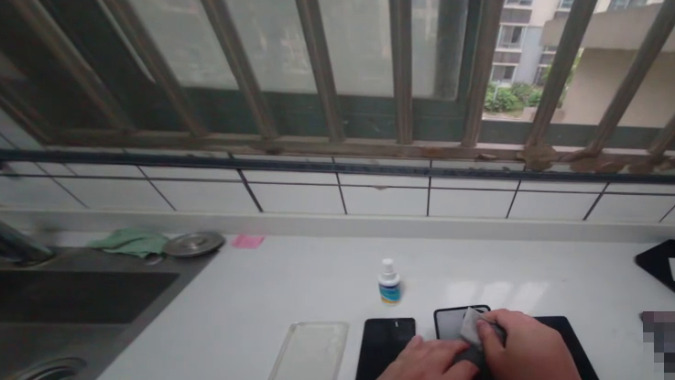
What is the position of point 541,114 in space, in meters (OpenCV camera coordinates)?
(0.282, -0.148, 0.395)

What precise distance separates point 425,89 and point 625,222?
0.49 m

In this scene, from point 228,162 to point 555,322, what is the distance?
0.58 m

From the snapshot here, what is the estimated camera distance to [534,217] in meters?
0.47

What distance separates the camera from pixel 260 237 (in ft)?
2.03

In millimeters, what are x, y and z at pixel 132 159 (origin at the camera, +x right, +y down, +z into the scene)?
(-292, -47, 594)

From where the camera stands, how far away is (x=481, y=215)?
0.50m

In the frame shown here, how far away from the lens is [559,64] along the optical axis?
0.36 m

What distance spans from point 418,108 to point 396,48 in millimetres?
196

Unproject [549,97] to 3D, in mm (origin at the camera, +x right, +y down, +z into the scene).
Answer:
(280, -171, 380)

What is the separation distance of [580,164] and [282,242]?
54.8 cm

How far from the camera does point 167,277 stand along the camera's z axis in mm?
536

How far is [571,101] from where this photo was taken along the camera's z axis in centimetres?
222.3

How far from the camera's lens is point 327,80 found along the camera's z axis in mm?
452

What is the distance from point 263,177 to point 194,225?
0.19m

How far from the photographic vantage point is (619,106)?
0.36 m

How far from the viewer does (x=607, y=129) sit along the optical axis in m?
0.38
